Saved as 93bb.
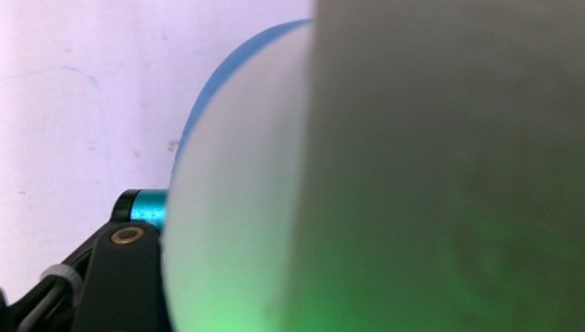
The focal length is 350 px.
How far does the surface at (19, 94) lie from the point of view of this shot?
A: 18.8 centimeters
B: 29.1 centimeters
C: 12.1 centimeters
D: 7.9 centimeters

B

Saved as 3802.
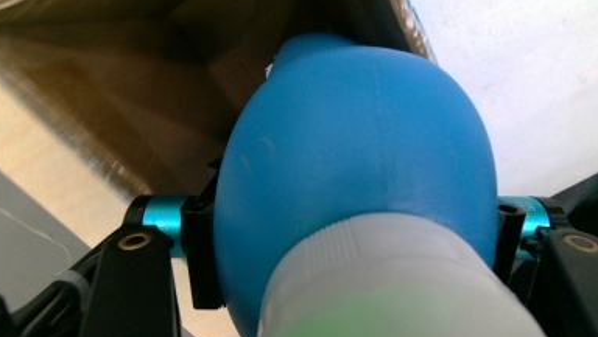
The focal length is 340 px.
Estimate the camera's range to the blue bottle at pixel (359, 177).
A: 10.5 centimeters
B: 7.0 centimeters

B

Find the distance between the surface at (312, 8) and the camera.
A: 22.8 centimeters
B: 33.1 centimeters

A

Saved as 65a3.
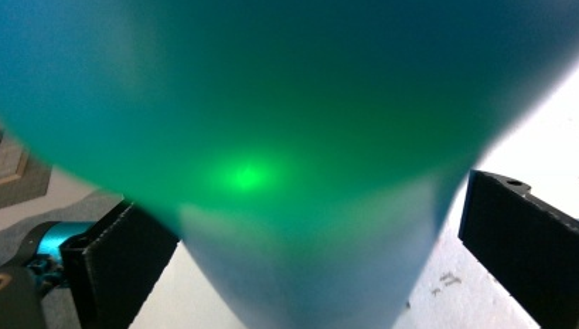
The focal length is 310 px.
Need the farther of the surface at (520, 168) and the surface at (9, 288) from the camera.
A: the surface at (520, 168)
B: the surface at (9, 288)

A

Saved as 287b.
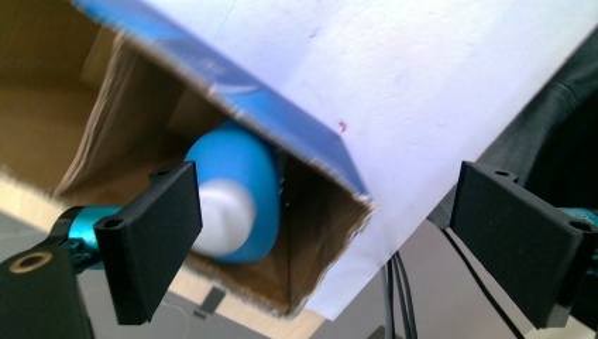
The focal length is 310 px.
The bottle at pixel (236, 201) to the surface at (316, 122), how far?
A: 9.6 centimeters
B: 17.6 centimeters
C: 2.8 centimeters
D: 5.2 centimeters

B

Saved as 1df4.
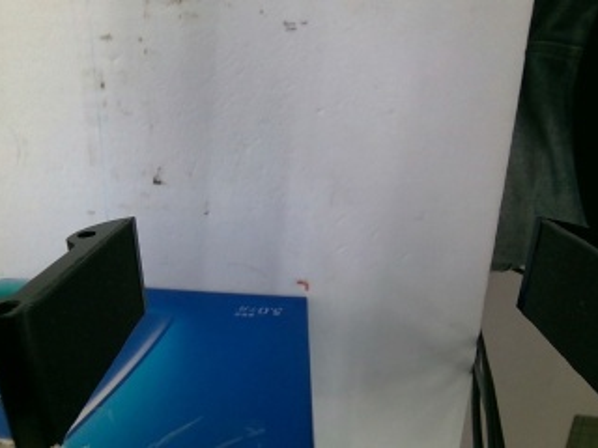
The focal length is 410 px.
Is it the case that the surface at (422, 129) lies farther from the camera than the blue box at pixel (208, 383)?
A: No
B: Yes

B

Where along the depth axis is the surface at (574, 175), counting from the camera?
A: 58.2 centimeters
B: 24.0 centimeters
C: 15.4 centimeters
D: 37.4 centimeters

D

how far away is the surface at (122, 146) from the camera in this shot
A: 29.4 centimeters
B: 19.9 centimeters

A

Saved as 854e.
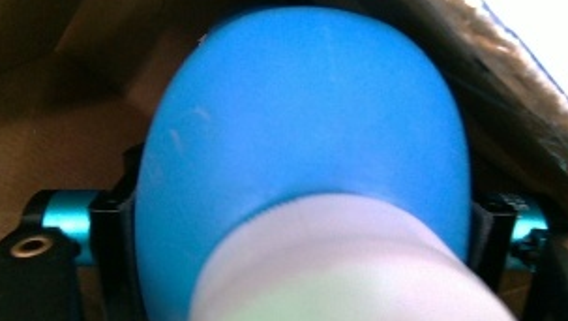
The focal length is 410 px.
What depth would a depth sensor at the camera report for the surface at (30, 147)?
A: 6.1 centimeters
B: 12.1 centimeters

B

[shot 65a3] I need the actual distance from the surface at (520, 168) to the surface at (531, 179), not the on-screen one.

0.9 centimeters.

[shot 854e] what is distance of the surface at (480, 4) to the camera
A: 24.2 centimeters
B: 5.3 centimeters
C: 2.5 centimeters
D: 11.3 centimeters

B

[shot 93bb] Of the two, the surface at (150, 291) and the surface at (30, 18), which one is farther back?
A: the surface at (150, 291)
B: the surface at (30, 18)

B

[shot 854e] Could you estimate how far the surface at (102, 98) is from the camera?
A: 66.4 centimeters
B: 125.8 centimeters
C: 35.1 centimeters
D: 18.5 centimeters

D

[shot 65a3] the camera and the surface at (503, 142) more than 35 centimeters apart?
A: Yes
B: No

B

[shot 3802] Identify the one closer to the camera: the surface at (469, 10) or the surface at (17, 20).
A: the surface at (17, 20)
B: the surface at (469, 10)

A

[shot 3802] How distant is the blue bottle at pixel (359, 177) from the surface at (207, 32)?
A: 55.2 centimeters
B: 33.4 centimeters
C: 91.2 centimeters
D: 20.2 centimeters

D

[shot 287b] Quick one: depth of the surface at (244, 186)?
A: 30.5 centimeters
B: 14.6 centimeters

B

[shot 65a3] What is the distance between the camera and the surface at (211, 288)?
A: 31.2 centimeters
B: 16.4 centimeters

B

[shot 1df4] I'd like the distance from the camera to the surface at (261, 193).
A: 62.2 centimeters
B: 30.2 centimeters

B

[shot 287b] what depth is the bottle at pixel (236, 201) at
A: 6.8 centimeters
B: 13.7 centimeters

B

